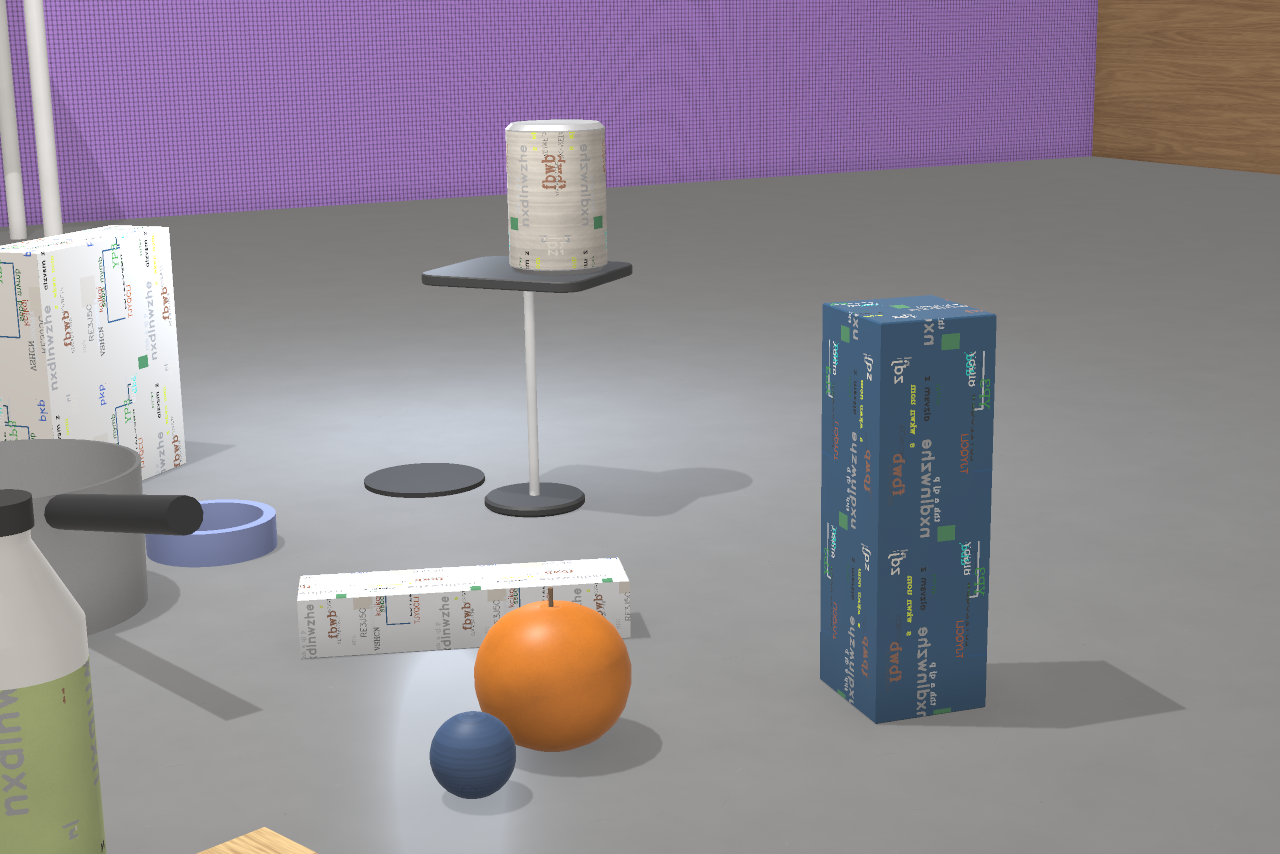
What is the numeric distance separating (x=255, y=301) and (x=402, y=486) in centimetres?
105.0

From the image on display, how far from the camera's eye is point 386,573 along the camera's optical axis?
3.741 ft

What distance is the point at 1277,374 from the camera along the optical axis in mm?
1879

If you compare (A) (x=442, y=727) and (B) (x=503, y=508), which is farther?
(B) (x=503, y=508)

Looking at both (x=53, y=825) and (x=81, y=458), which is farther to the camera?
(x=81, y=458)

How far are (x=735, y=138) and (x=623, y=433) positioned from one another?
244.3 cm

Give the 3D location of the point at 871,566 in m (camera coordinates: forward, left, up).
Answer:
(0.975, -0.124, -0.074)

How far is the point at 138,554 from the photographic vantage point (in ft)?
3.90

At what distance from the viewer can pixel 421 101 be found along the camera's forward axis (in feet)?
12.06

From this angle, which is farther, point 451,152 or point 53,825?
point 451,152

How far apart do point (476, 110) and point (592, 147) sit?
96.33 inches

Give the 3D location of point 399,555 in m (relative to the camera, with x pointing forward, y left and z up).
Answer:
(1.308, 0.172, -0.092)

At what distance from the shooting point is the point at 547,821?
878mm

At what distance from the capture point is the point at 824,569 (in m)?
1.03

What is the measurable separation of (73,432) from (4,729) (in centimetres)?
71.2

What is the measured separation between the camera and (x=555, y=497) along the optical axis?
56.07 inches

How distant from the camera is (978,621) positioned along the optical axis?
1.00 meters
